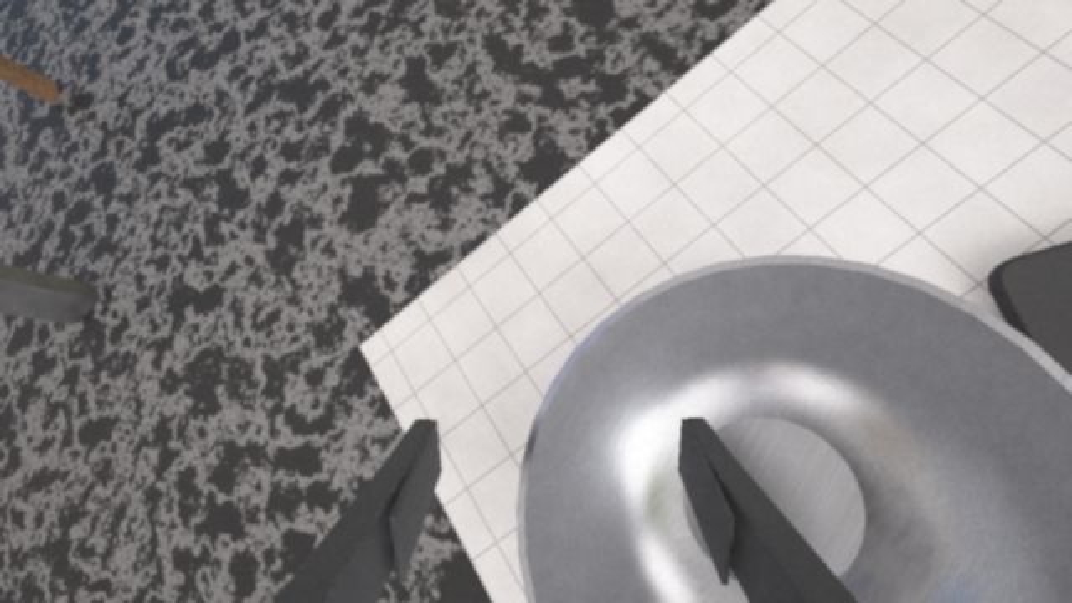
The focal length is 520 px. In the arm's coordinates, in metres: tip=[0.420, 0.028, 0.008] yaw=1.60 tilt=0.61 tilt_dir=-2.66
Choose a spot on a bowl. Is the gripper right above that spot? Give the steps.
Bowl: pixel (823, 421)
Where the gripper would land, going straight down: (610, 439)
Gap right in the image ≈ 0.081 m
Gap up in the image ≈ 0.007 m
Image right, in the arm's axes = (cos(yaw), sin(yaw)) = (cos(1.60), sin(1.60)) = (-0.029, 1.000)
Image up, in the arm's axes = (-sin(yaw), cos(yaw)) = (-1.000, -0.029)
Move = gap right × image right + gap up × image up = 0.081 × (-0.029, 1.000) + 0.007 × (-1.000, -0.029) = (-0.009, 0.081) m
New position = tip + move = (0.420, 0.028) + (-0.009, 0.081) = (0.411, 0.109) m
Distance to move = √((-0.009)² + 0.081²) = 0.081 m
Lined up (within 0.02 m)? 0.081 ≥ 0.02, so no
